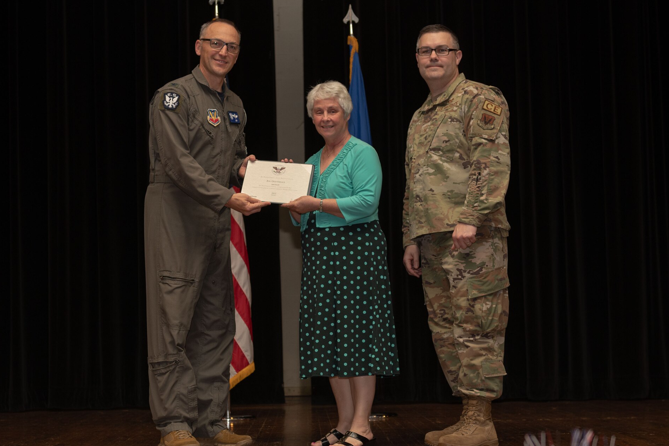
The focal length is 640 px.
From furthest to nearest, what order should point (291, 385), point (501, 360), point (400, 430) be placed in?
point (291, 385)
point (400, 430)
point (501, 360)

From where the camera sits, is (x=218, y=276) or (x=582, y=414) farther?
(x=582, y=414)

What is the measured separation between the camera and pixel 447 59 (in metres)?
2.86

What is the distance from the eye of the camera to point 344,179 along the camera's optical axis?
2899mm

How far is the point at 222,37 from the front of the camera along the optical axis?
2.95m

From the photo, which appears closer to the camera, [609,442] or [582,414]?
[609,442]

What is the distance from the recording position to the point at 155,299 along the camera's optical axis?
2790 mm

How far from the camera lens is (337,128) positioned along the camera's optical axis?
9.63ft

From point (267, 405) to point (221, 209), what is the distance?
2339 millimetres

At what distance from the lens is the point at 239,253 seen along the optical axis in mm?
4246

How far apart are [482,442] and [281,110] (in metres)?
3.34

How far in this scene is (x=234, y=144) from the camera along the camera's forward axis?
3052mm

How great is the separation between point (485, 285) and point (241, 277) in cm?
197

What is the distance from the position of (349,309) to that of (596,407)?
7.82 feet

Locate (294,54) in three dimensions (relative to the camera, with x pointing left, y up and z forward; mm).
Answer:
(332, 1384, 5292)

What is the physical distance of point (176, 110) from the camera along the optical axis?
2827mm

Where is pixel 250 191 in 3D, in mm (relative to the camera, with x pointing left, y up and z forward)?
(379, 141, 2900)

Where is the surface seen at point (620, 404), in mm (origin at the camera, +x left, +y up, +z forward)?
(-1961, -1242, 4412)

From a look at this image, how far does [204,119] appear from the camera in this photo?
2909 millimetres

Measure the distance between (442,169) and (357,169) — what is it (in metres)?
0.38

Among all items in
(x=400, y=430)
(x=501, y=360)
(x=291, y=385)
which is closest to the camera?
(x=501, y=360)

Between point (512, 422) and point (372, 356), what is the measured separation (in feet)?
4.09
